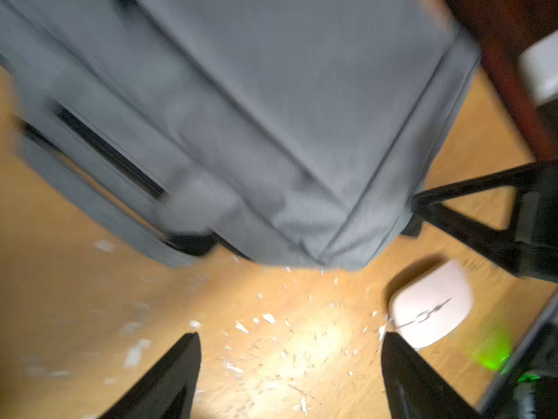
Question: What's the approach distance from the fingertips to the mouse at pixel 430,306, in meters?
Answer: 0.105 meters more.

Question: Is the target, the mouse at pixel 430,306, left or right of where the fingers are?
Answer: Should be right.

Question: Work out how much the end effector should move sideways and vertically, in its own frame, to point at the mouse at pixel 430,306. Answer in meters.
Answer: The gripper should go 0.151 meters to the right and 0.100 meters down.

